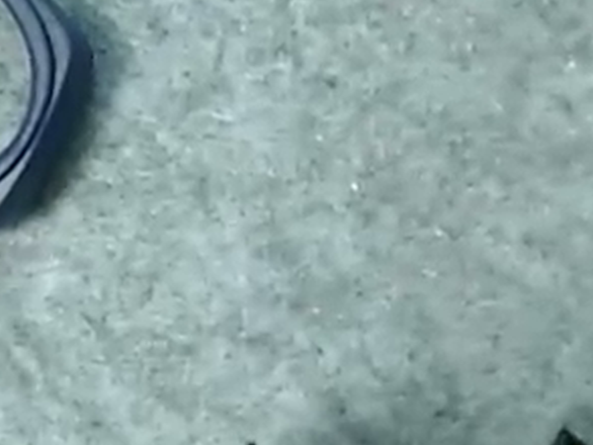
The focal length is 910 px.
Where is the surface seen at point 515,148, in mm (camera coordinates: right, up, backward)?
(29, 10, -120)

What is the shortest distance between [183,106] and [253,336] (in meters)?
0.03

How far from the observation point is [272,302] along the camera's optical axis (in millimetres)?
125

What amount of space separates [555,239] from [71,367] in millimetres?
70

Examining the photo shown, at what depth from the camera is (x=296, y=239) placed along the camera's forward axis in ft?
0.41

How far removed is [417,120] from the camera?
4.81 inches

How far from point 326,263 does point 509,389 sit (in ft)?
0.10

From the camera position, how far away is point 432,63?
0.12m

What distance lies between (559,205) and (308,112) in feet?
0.12

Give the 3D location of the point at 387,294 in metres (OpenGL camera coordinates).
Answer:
(0.012, -0.010, -0.123)

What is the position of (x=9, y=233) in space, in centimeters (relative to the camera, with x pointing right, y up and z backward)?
(-4.0, -0.2, -13.3)

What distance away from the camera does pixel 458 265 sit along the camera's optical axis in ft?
0.40

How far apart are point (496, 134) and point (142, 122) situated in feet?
0.16

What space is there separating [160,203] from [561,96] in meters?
0.06

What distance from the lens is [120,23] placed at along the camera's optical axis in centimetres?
12.9

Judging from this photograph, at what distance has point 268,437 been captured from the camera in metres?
0.12

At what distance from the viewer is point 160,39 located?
0.13 metres

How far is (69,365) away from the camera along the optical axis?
131mm
